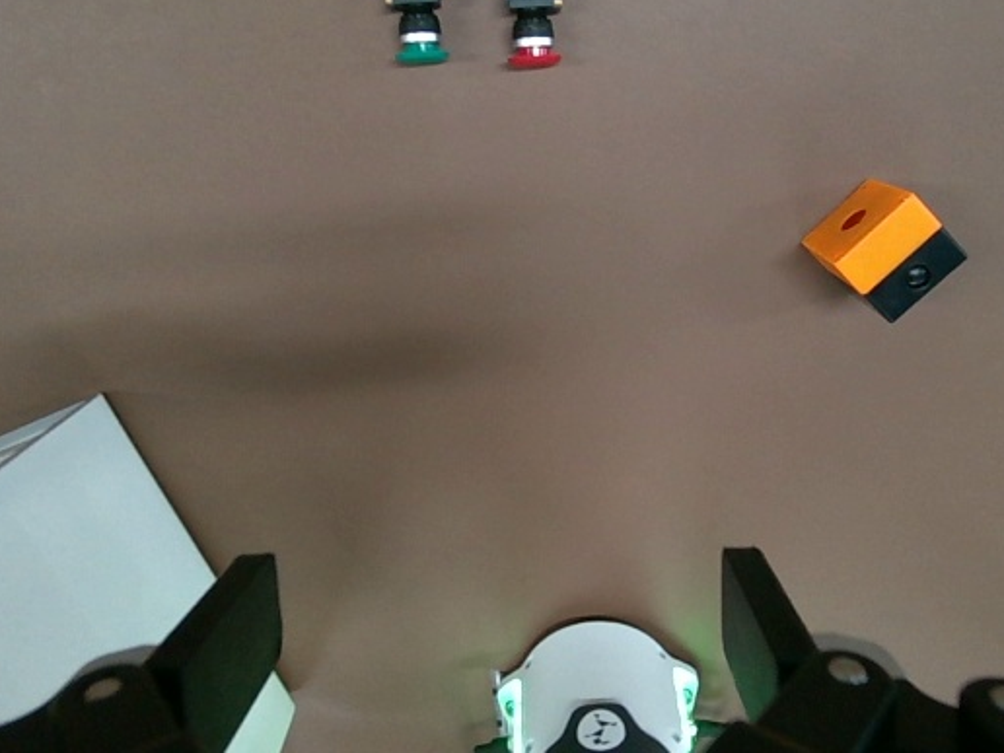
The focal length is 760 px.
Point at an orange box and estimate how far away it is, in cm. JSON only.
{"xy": [882, 222], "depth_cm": 51.9}
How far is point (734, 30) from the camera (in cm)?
55.6
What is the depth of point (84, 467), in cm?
57.6
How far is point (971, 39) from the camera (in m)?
0.558
